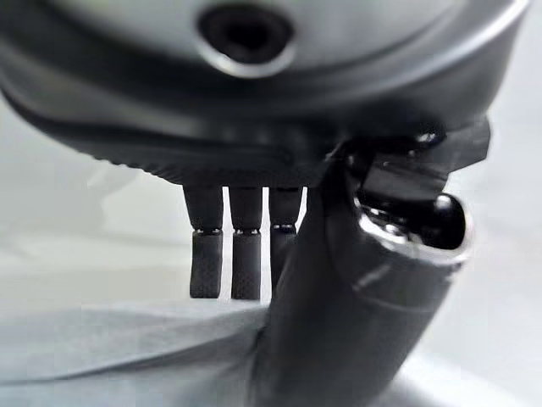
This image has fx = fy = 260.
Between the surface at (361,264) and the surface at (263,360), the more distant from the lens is the surface at (263,360).
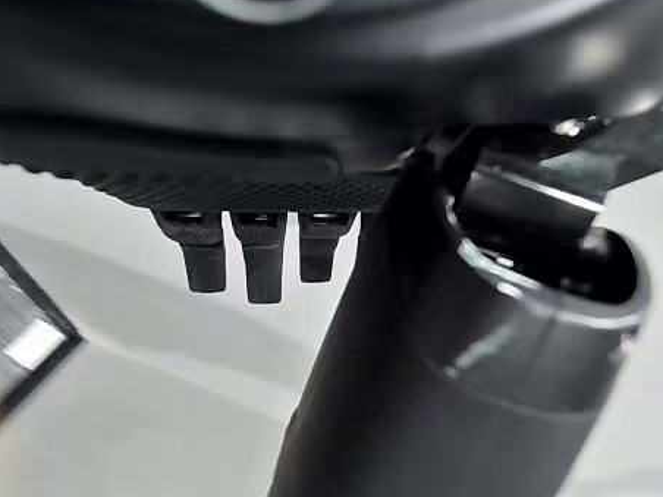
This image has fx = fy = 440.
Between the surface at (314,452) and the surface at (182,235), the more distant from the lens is the surface at (182,235).
